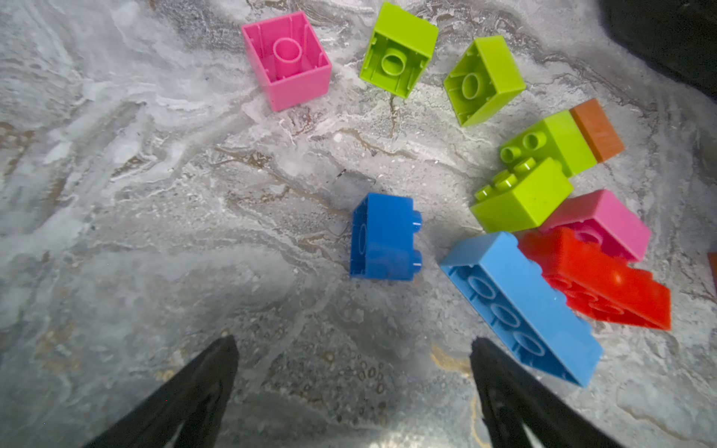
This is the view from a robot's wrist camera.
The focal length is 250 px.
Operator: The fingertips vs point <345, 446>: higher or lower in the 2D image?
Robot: In the 2D image, the fingertips appear higher than point <345, 446>.
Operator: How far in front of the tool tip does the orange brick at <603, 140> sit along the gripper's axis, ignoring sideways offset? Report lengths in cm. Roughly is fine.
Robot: 8 cm in the pointing direction.
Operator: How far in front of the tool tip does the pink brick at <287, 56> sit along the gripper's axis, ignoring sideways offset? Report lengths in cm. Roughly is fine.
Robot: 8 cm in the pointing direction.
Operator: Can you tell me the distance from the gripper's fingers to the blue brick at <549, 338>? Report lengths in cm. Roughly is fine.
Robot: Looks like 8 cm.
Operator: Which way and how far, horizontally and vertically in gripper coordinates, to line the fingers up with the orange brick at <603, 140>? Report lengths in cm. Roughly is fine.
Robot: You'd move 14 cm right and 6 cm up.
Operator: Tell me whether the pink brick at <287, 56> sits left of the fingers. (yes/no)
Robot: Yes
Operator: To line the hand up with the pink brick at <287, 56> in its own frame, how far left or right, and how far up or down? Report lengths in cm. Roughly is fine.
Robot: It's 3 cm left and 10 cm up.
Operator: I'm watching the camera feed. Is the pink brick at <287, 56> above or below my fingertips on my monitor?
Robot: In the image, the pink brick at <287, 56> is above the fingertips.
